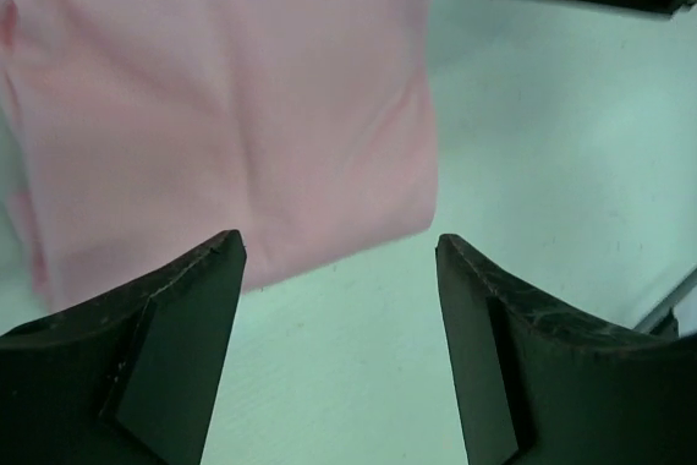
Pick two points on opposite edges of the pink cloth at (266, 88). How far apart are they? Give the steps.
Real size ~ 21.7 cm
Edges: (3, 101), (425, 81)
Apparent size = sqrt((425 - 3)**2 + (101 - 81)**2) = 422 px
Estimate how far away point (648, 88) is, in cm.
48.6
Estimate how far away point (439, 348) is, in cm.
34.1
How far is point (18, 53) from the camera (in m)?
0.179
